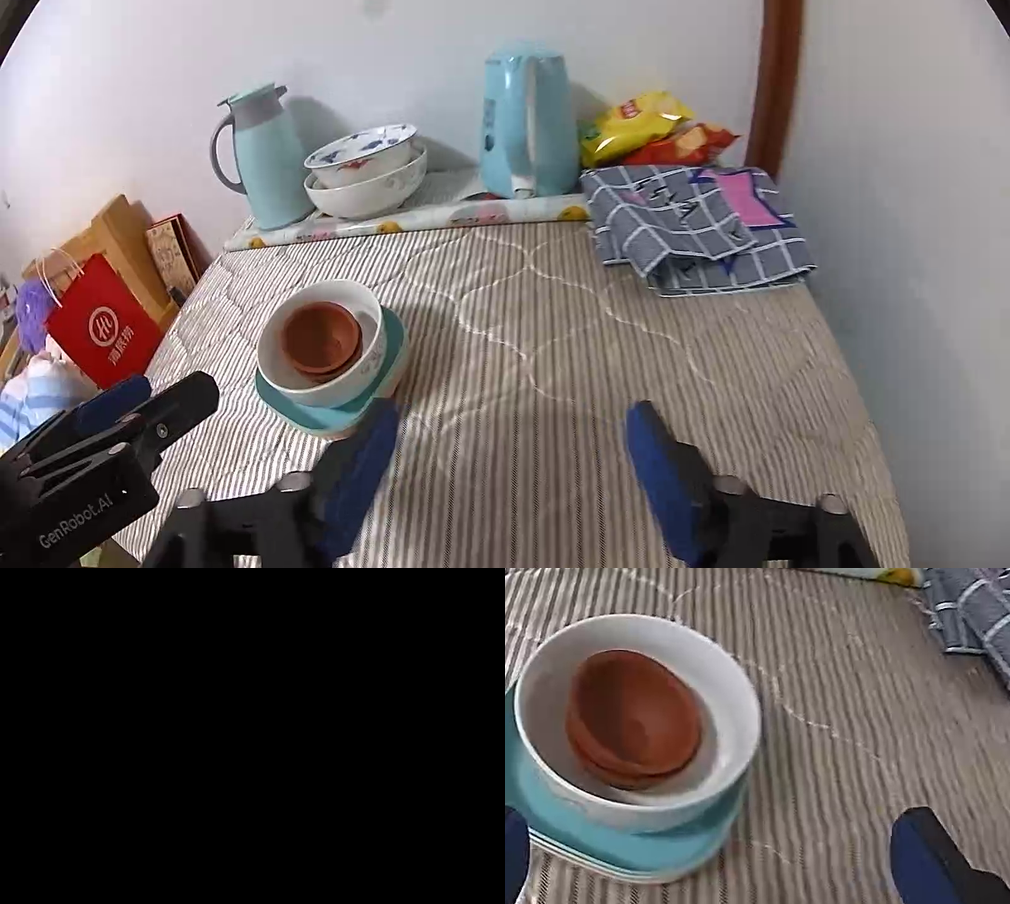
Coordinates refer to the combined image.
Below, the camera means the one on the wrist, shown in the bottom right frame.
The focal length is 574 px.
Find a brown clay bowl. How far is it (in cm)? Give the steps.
Position in the image: (632, 719)
Opposite edges: (572, 680), (690, 765)
Apparent span = √((690 − 572)² + (765 − 680)²) = 145 px
Physical span ≈ 7.2 cm
Distance from the camera = focal length × physical span / apparent span = 574 × 7.2 / 145 = 28.5 cm
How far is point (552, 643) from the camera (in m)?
0.293
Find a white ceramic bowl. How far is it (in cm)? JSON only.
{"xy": [734, 754], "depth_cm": 28.8}
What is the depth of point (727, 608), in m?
0.465
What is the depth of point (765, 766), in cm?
36.0
